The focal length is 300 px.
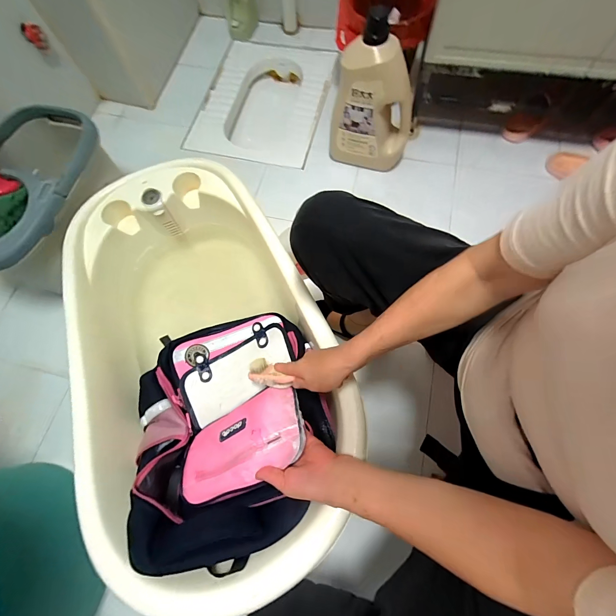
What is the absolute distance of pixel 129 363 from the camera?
667 millimetres

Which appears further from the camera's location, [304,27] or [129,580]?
[304,27]

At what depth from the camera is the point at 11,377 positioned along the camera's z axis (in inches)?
30.73

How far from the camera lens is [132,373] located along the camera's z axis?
0.66m

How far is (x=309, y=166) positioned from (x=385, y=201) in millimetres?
277

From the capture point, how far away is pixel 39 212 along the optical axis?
65.2cm

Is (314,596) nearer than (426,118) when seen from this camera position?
Yes

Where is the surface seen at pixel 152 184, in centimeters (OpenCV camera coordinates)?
(-38.1, -30.3, 73.1)

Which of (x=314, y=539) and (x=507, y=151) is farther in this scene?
(x=507, y=151)

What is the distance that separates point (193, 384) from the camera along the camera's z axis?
604 millimetres

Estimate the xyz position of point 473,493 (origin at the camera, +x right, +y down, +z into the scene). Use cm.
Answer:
(16.9, 19.0, 30.5)

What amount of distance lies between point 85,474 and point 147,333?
1.058ft

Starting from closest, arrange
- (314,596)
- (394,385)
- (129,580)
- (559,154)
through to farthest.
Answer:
(129,580), (314,596), (394,385), (559,154)

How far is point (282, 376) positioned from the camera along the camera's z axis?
48.2 centimetres

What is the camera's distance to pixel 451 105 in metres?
0.87

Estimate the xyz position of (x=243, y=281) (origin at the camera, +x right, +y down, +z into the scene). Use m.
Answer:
(-0.176, -0.071, 0.804)

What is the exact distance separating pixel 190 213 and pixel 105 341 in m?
0.36

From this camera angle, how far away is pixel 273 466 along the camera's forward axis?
426mm

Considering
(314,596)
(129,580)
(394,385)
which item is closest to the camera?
(129,580)

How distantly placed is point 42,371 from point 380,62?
112.8 centimetres

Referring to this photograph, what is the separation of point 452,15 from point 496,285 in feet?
2.27

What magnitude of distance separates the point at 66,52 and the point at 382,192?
1050 mm

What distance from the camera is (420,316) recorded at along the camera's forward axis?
340 mm
